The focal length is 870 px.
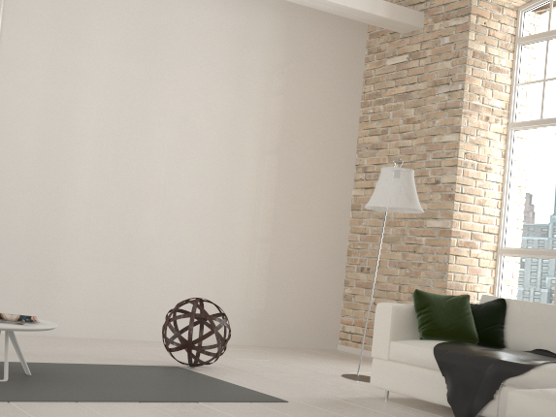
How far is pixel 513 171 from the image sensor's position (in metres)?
8.97

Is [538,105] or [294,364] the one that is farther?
[538,105]

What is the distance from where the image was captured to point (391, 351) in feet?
19.7

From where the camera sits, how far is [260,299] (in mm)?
9198

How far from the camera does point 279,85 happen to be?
9.35 meters

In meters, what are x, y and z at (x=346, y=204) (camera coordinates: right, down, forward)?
(0.77, -0.05, 9.86)

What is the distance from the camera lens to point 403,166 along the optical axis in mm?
9281

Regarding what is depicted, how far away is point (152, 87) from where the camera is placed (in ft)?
27.8

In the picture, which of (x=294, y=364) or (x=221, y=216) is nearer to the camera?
(x=294, y=364)

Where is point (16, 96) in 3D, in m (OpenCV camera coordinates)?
(-2.37, -1.02, 7.70)

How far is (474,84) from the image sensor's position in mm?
8780

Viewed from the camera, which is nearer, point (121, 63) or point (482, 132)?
point (121, 63)

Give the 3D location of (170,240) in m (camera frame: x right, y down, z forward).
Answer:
(-1.08, 0.32, 8.59)

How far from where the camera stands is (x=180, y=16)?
8.67 metres

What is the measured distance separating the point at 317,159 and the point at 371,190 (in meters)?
0.68

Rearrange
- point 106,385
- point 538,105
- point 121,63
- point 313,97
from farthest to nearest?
point 313,97 > point 538,105 > point 121,63 > point 106,385

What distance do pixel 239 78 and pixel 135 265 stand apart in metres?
2.26

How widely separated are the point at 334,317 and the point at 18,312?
3.63m

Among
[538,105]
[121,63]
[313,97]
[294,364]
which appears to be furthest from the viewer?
[313,97]

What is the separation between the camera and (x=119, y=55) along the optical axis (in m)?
8.29

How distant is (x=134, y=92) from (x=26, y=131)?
1166mm

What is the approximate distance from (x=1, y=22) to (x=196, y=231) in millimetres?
3273

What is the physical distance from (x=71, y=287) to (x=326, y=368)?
248 cm
